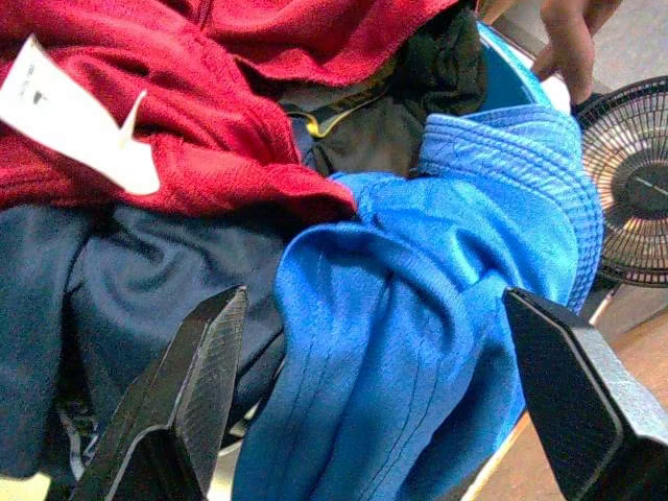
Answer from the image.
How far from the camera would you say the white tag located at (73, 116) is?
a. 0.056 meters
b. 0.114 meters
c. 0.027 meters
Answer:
b
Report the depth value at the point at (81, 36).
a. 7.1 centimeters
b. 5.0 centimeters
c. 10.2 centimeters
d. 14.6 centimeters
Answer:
d
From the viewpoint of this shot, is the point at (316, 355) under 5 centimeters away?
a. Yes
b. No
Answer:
b
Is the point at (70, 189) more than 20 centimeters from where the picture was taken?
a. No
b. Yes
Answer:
a
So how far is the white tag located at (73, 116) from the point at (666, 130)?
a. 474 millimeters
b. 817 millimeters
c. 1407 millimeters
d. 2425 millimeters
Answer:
b
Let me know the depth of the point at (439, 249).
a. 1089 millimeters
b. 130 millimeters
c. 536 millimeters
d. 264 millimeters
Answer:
b
